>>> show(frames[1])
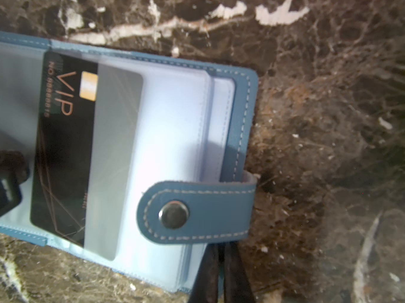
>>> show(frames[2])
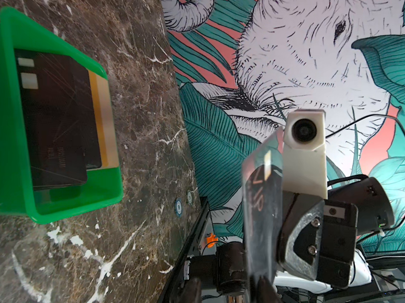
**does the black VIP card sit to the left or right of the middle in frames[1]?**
left

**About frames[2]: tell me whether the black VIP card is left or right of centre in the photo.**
left

